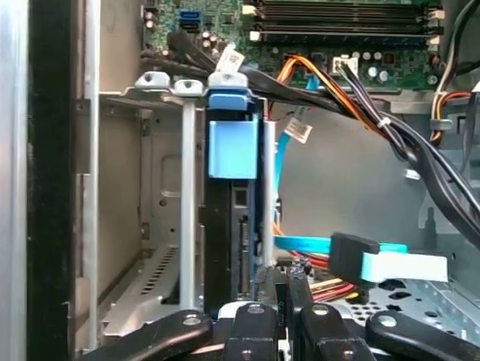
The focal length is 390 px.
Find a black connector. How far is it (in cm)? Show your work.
Position in the image: (349, 248)
Opposite edges: (346, 280), (357, 236)
Span in pixels = √((357 − 346)² + (280 − 236)²) = 45 px
Real span ≈ 1.4 cm
Distance from the camera = focal length × real span ÷ span in pixels = 390 × 1.4 ÷ 45 = 12.1 cm
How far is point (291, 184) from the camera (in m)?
0.336
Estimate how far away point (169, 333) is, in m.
0.097
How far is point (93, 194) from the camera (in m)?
0.163
